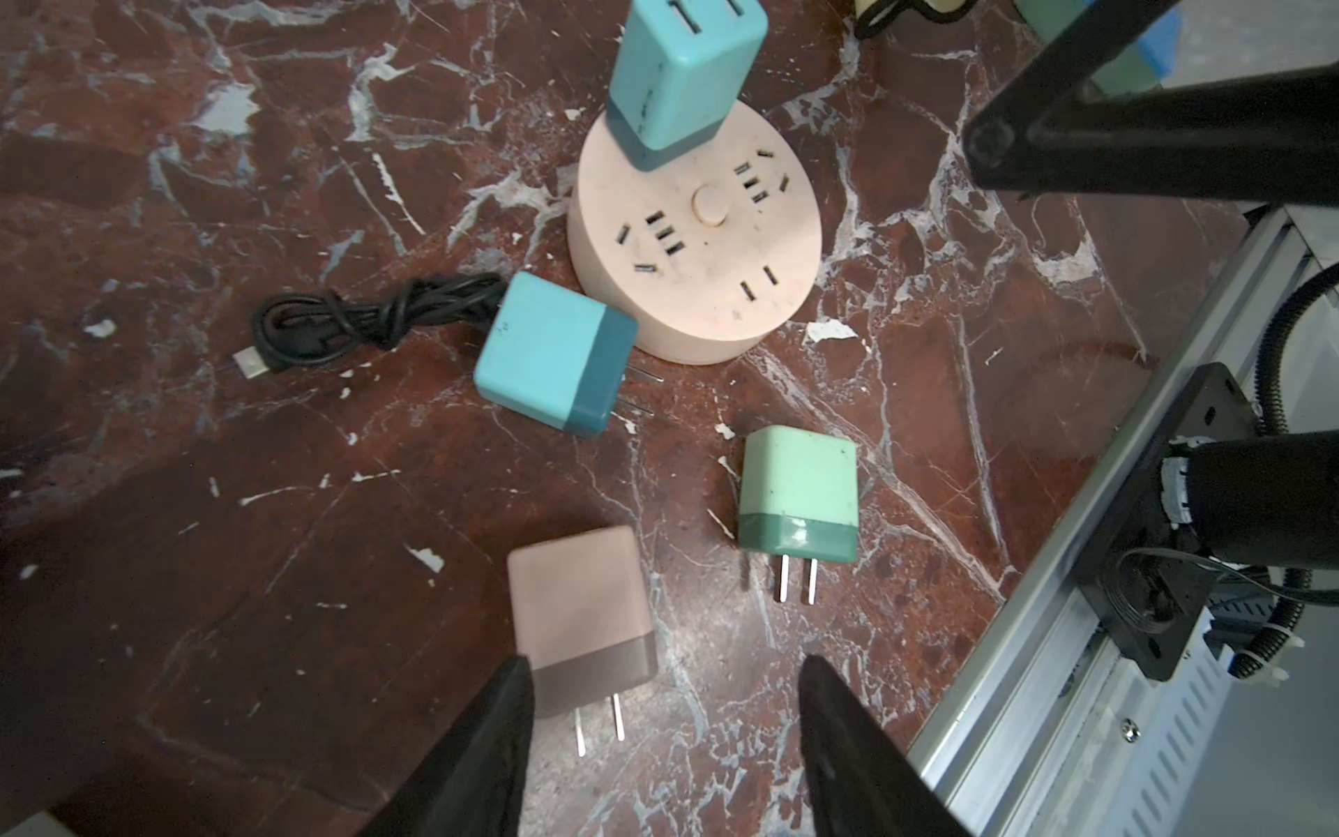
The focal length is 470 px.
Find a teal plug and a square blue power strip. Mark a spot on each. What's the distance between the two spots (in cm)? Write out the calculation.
Teal plug: pixel (690, 42), depth ≈ 13.2 cm
Square blue power strip: pixel (551, 367), depth ≈ 15.2 cm
Difference in the image plane ≈ 9.5 cm
Depth difference = 15.2 − 13.2 = 2.0 cm
Total distance = √(difference in the image plane² + depth difference²) = √(9.5² + 2.0²) = 9.7 cm
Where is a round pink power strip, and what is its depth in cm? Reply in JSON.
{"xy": [694, 242], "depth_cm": 17.5}
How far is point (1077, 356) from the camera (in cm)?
27.9
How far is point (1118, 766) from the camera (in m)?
0.228
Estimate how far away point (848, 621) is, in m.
0.201
